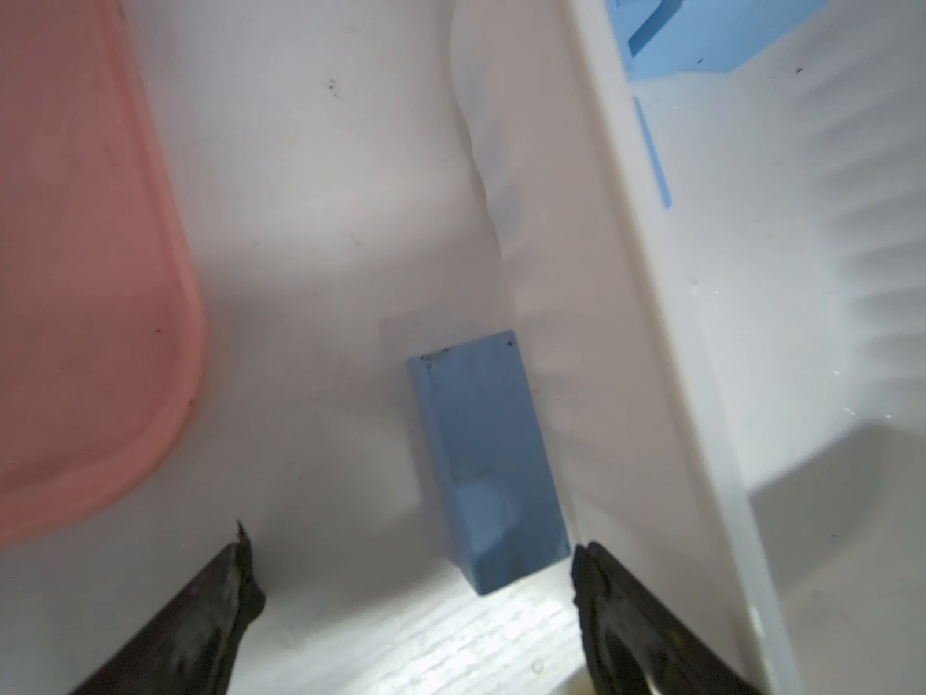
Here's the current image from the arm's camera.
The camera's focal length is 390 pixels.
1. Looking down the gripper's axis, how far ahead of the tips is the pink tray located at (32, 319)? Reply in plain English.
Roughly 2.1 cm ahead of the tips.
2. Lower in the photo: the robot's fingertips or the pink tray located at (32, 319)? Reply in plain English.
In the photo, the robot's fingertips appear lower than the pink tray located at (32, 319).
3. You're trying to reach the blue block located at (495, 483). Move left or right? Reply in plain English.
Right!
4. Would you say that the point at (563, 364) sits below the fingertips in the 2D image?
No.
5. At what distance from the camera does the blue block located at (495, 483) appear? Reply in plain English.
About 10.4 cm from the camera.
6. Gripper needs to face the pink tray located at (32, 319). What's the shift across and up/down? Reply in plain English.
Needs 8.9 cm to the left and 5.1 cm up to point at the pink tray located at (32, 319).
